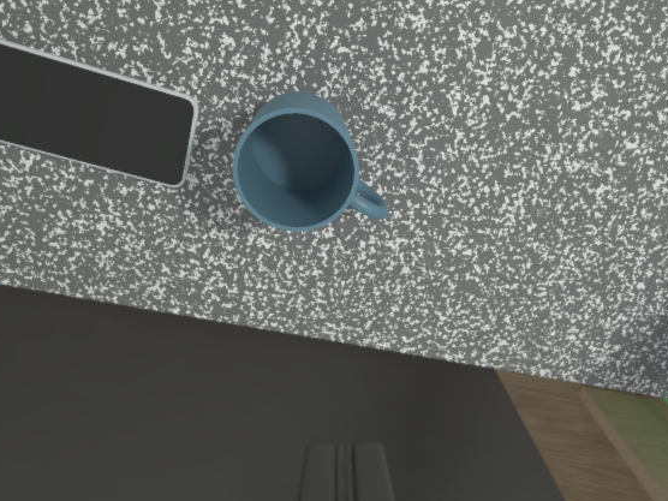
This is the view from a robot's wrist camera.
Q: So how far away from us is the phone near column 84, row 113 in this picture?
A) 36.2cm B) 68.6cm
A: A)
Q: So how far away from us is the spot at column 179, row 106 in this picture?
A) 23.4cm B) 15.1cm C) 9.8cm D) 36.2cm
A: D)
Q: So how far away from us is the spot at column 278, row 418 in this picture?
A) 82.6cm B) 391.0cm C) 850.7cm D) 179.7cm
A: A)
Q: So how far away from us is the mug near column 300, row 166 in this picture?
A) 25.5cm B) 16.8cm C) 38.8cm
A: C)
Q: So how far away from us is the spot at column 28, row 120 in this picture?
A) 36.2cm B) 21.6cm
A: A)
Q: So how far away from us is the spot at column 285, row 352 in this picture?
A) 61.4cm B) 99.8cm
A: B)
